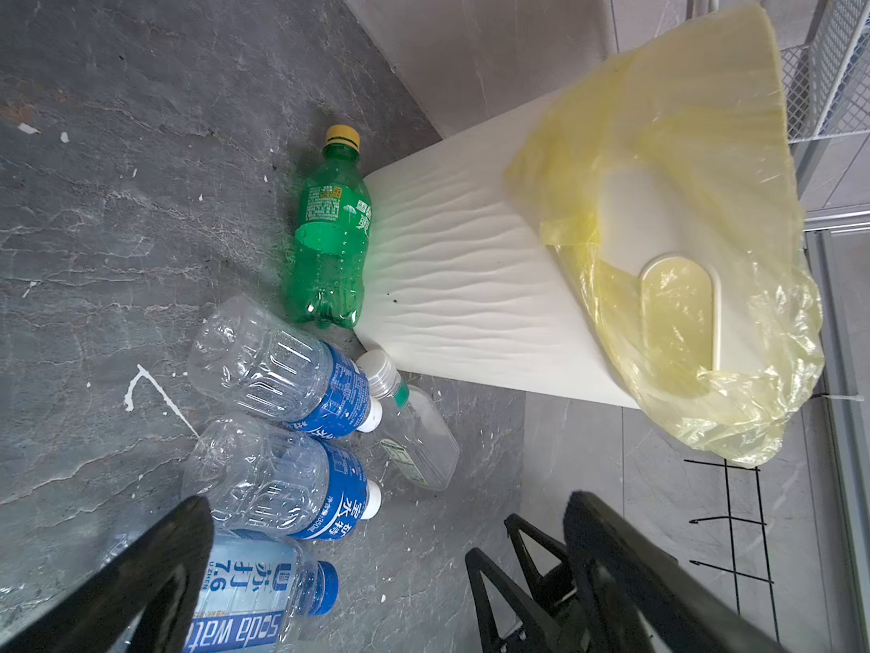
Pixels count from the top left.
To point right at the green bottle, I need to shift 0.04 m left and 0.01 m up.
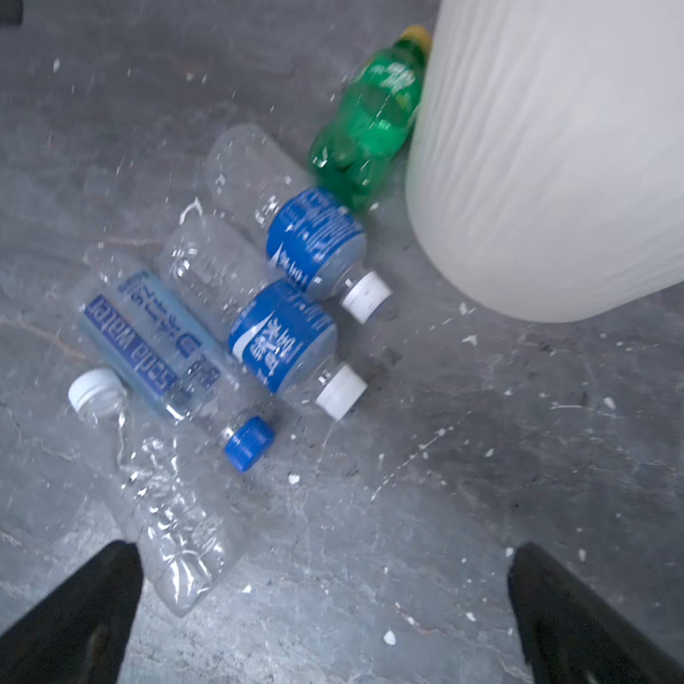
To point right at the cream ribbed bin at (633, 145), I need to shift 0.12 m right and 0.08 m up.
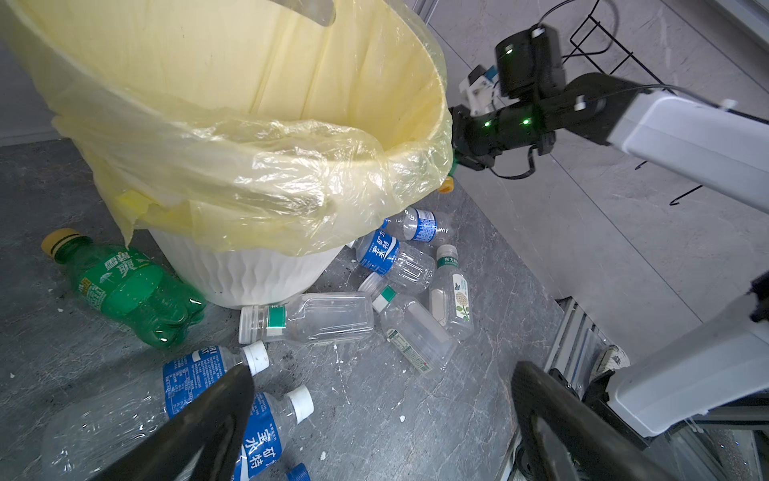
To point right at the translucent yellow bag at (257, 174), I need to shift 0.05 m left and 0.06 m up.
